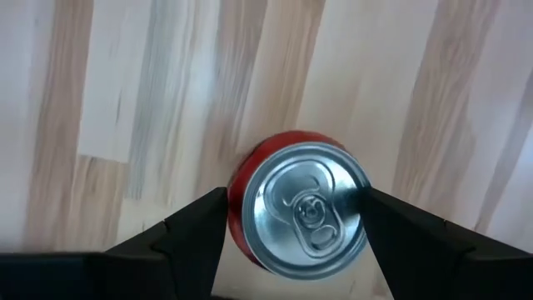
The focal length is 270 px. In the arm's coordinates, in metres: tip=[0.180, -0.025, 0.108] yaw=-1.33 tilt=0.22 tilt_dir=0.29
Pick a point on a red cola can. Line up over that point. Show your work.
Red cola can: at (304, 212)
Spot straight below the gripper: (293, 199)
Offset right in the picture ≈ 0.003 m
Offset up in the picture ≈ -0.004 m
Picture right, in the arm's axes = (cos(yaw), sin(yaw)) = (cos(-1.33), sin(-1.33)) = (0.238, -0.971)
Picture up, in the arm's axes = (-sin(yaw), cos(yaw)) = (0.971, 0.238)
Move = offset right × picture right + offset up × picture up = 0.003 × (0.238, -0.971) + (-0.004) × (0.971, 0.238) = (-0.003, -0.004) m
Goal = tip + move = (0.180, -0.025) + (-0.003, -0.004) = (0.177, -0.029) m
Length of the move = √((-0.003)² + (-0.004)²) = 0.005 m
Lined up already (within 0.02 m)? 0.005 < 0.02, so yes
